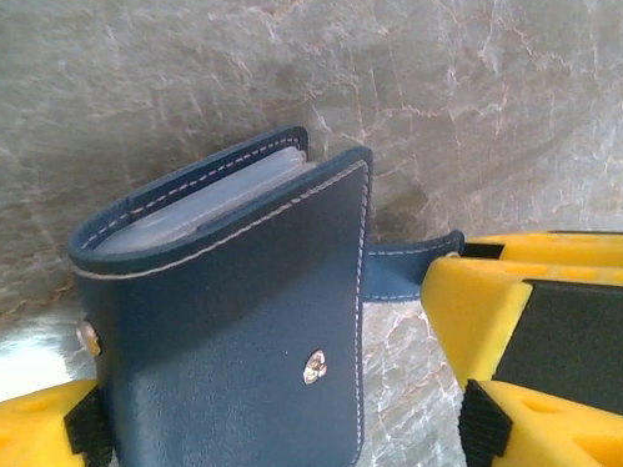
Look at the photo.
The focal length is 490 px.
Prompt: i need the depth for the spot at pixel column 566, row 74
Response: Approximately 214 mm.

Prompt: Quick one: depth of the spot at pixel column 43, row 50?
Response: Approximately 92 mm.

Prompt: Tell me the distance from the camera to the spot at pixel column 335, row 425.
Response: I'd say 139 mm.

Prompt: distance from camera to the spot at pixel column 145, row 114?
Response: Roughly 107 mm from the viewpoint.

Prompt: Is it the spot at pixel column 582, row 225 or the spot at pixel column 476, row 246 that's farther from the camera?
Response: The spot at pixel column 582, row 225, it's more distant.

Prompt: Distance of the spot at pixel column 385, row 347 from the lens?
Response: The camera is 188 mm from the spot at pixel column 385, row 347.

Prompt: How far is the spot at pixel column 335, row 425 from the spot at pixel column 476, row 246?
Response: Close to 77 mm.

